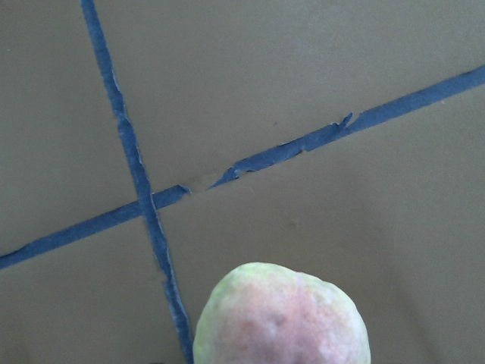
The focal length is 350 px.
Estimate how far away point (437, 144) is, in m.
0.20
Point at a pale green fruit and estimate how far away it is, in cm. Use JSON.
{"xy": [270, 314], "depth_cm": 13.9}
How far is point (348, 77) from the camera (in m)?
0.21
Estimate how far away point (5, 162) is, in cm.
24.0
